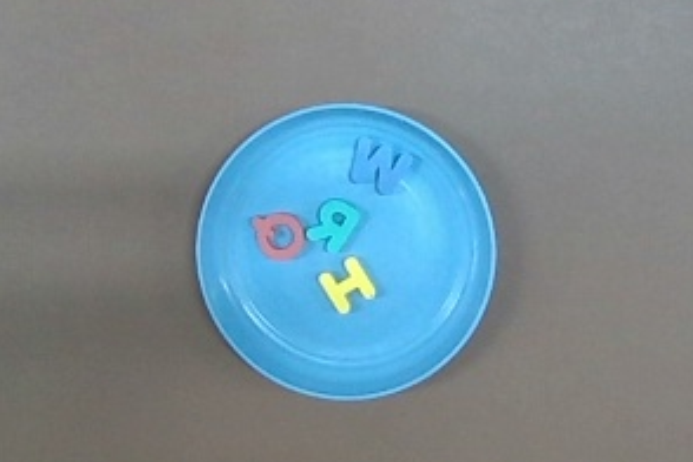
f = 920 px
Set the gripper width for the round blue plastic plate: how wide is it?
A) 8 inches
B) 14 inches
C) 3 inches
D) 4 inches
A) 8 inches
